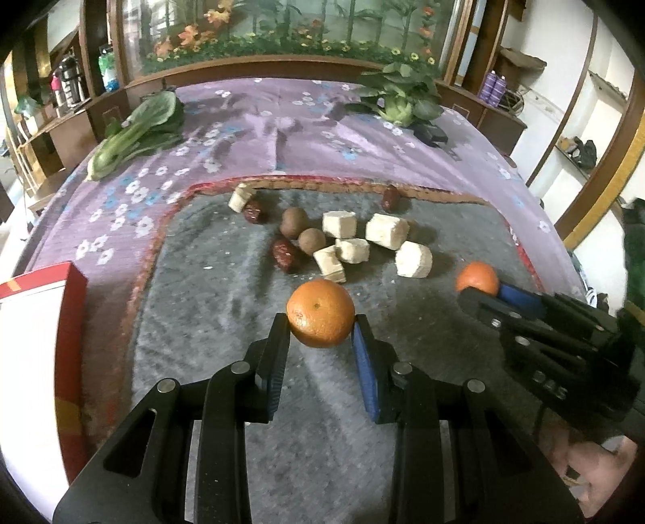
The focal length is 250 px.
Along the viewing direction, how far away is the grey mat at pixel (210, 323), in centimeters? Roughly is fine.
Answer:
16 centimeters.
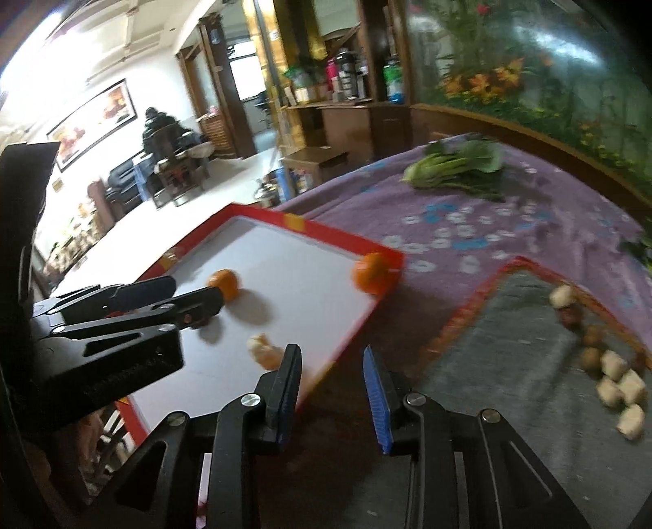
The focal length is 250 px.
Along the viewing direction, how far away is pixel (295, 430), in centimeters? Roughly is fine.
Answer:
15 centimeters.
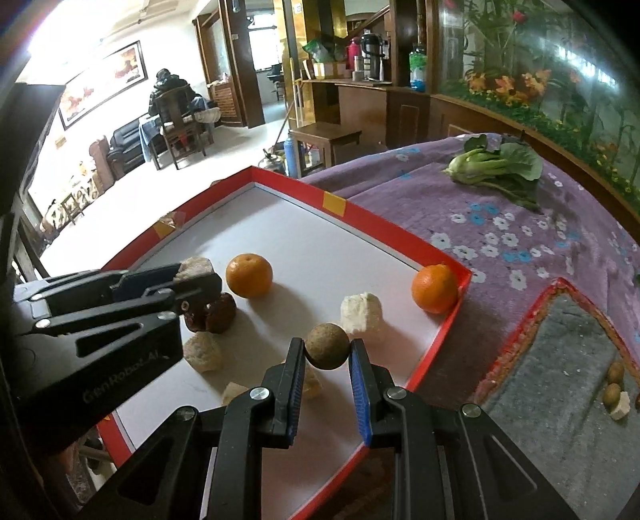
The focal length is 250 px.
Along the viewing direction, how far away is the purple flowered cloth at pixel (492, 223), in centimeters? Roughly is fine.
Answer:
24 centimeters.
